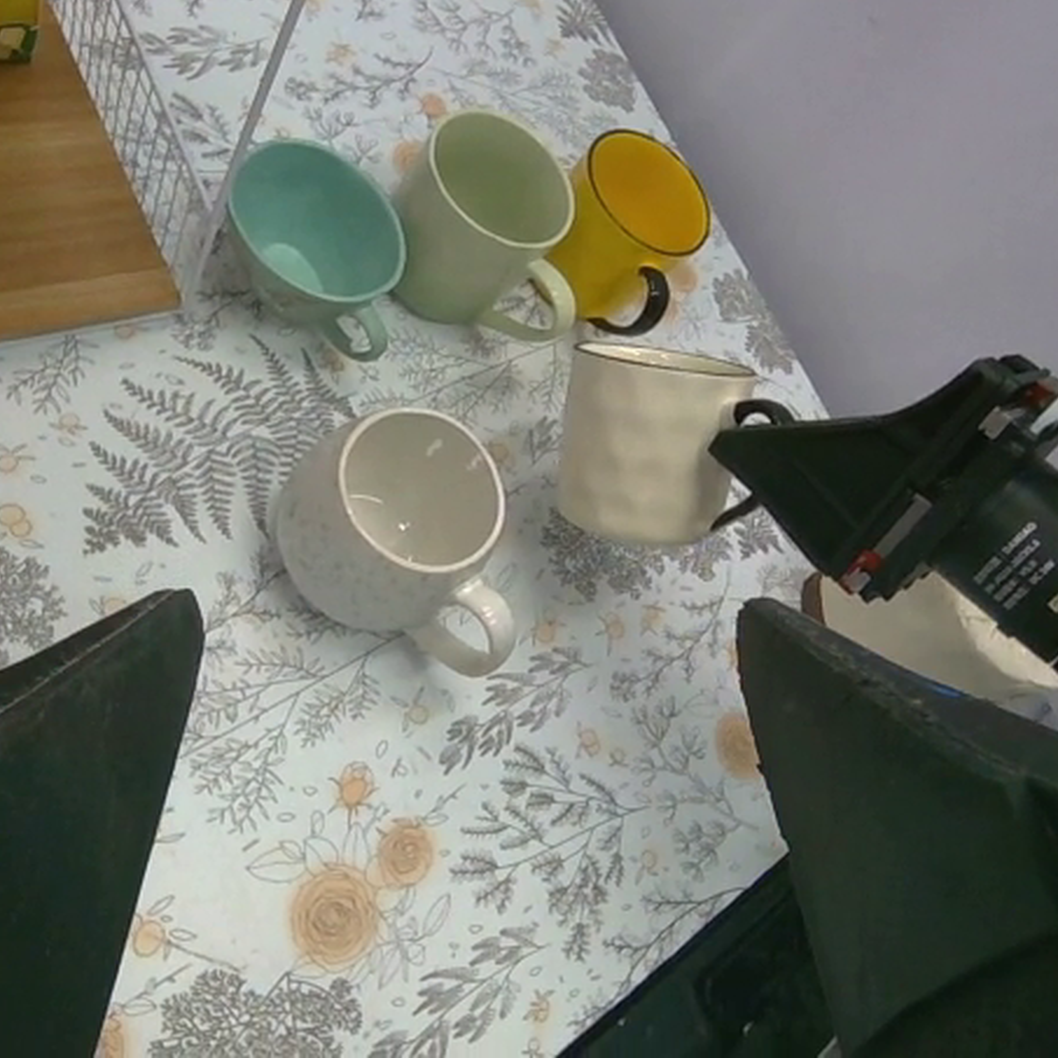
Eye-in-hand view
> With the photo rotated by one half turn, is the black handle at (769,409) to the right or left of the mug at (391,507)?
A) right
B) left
B) left
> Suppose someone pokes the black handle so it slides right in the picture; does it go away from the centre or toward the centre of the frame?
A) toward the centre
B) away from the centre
B) away from the centre
